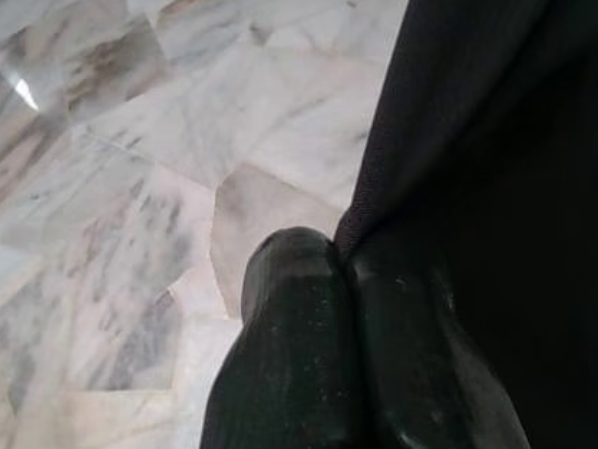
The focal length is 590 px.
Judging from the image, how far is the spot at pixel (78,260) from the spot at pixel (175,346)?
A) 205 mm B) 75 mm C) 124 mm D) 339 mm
D
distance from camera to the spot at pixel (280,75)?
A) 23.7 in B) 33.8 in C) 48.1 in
C
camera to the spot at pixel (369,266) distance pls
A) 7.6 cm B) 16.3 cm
A
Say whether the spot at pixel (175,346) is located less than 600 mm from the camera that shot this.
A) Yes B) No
B
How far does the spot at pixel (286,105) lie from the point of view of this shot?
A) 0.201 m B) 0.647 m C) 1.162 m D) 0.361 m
C
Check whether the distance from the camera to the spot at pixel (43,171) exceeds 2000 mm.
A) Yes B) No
B
